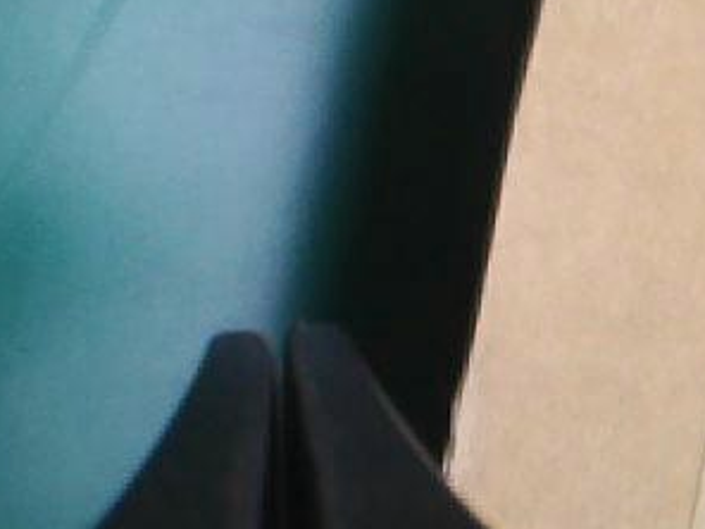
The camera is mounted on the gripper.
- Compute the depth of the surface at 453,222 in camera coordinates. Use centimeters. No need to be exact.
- Close to 26 cm.
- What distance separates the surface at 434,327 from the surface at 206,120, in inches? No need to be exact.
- The distance is about 3 in.
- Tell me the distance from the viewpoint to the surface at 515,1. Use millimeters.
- I'd say 258 mm.
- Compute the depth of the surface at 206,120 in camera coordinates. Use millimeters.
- 239 mm.
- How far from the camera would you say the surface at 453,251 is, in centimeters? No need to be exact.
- Its depth is about 26 cm.
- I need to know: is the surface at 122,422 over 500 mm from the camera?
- No
